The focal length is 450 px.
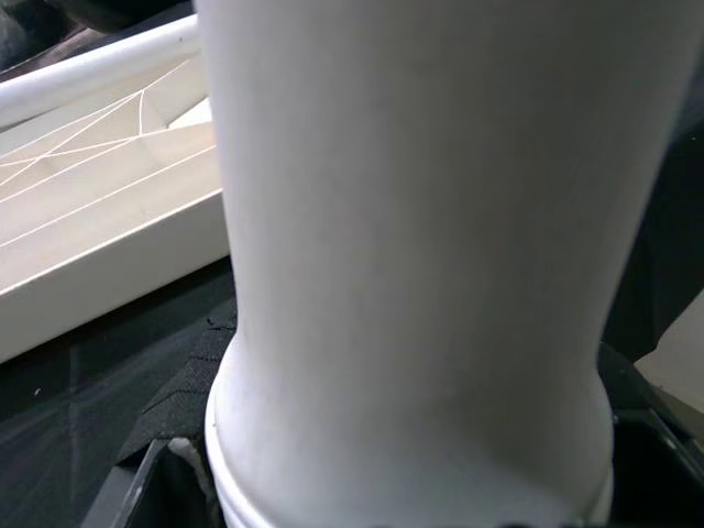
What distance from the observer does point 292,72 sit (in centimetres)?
4.7

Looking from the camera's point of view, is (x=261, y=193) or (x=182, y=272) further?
(x=182, y=272)

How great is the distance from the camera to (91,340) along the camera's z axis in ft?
0.68

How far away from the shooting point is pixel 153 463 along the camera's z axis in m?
0.06

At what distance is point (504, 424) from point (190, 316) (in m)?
0.17

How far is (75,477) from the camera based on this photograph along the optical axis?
0.519 ft

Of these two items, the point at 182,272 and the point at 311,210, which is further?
the point at 182,272

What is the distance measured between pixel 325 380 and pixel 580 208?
0.126 ft

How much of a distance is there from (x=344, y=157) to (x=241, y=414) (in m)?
0.04

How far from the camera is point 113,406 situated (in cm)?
17.6

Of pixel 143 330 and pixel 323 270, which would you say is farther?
pixel 143 330

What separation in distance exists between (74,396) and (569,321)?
0.20 metres

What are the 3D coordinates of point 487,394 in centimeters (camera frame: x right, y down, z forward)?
(1.8, 1.8, 6.1)

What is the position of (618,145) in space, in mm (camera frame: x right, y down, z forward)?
(29, -13, 50)

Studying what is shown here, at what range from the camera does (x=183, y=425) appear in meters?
0.07

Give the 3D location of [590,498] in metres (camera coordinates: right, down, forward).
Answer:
(0.035, 0.034, 0.066)

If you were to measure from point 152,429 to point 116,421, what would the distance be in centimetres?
12.8

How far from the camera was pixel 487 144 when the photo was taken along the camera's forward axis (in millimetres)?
47

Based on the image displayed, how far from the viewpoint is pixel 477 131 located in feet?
0.15

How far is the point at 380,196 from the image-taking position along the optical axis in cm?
4.9

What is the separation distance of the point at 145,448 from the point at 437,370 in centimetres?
4.2
